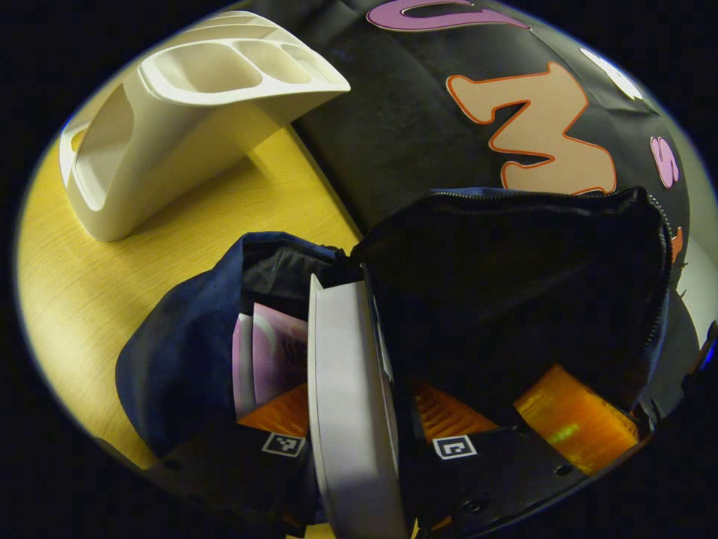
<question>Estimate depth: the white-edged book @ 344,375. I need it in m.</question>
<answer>0.099 m.</answer>
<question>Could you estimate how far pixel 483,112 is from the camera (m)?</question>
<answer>0.270 m.</answer>
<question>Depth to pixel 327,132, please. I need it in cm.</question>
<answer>39.5 cm.</answer>
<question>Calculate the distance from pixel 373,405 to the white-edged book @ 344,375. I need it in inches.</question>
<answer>0.8 in.</answer>
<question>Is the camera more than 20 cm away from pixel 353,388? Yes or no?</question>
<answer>No.</answer>
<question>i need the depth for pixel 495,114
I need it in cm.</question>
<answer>26.5 cm.</answer>
